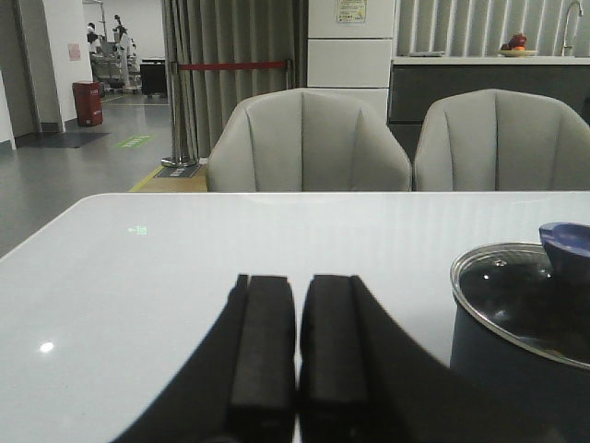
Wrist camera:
Find the depth of the pot at pixel (x=508, y=369).
Options: 44.0 cm | 21.4 cm | 63.2 cm | 30.7 cm
-> 30.7 cm
Point (x=132, y=374): less than 20 cm from camera?
Options: No | Yes
-> No
Not the pixel distance, the real one: how far is point (x=469, y=127) from the pot at pixel (x=508, y=369)?
Options: 156.9 cm | 100.2 cm
-> 100.2 cm
Checking: how far is point (x=112, y=360) from point (x=454, y=281)?
Options: 18.3 cm | 31.1 cm | 52.9 cm | 90.0 cm
-> 31.1 cm
Any idea how far point (x=132, y=374) is from point (x=553, y=143)?
Options: 236.6 cm | 117.4 cm | 58.2 cm | 477.1 cm
-> 117.4 cm
Can you tell how far point (x=553, y=143) is from the camera?
Options: 72.5 cm | 119.3 cm
-> 119.3 cm
Tell me how far into the scene point (x=454, y=281) sits, measured from the camera.
Options: 67.5 cm | 131.3 cm | 34.7 cm
-> 34.7 cm
